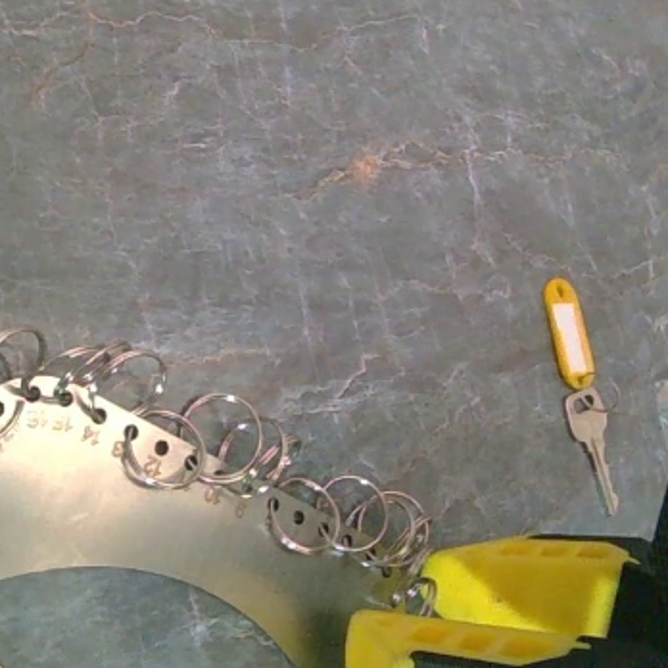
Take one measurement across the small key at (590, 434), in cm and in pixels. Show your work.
Physical span ≈ 5.2 cm
Opposite edges: (582, 389), (606, 514)
Span in pixels = √((606 - 582)² + (514 - 389)²) = 127 px
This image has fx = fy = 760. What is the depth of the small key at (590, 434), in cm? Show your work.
Depth = focal length × physical span / span in pixels = 760 × 5.2 / 127 = 31.1 cm
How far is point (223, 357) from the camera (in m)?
0.227
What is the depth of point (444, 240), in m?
0.300
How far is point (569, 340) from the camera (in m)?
0.325
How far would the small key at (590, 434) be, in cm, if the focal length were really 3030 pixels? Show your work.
Depth = focal length × physical span / span in pixels = 3030 × 5.2 / 127 = 124.1 cm
